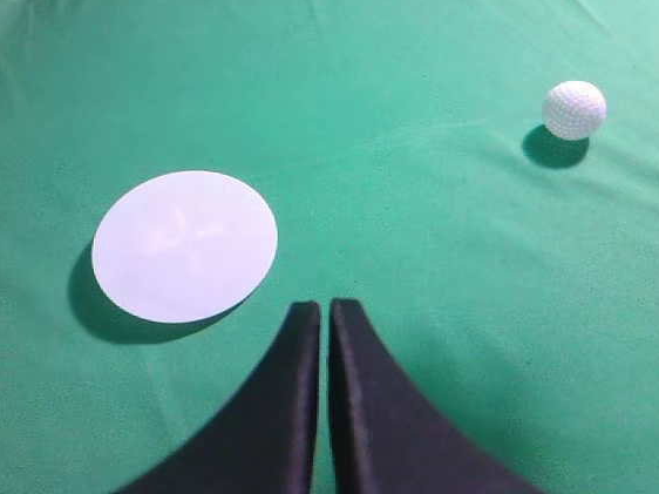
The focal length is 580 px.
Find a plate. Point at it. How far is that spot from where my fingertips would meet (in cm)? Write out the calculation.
Where the fingertips would meet: at (327, 344), depth ≈ 12.0 cm
Plate: at (184, 245), depth ≈ 37.8 cm
Forward = object depth − fingertip depth = 37.8 − 12.0 = 25.8 cm
Right of the fingertips ≈ -8.9 cm
Down from the fingertips ≈ 0.3 cm
Straight-line distance = √(forward² + right² + down²) = √(25.8² + (-8.9)² + 0.3²) = 27.3 cm
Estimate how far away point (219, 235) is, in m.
0.382
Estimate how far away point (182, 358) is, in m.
0.335
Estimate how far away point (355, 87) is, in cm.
47.1
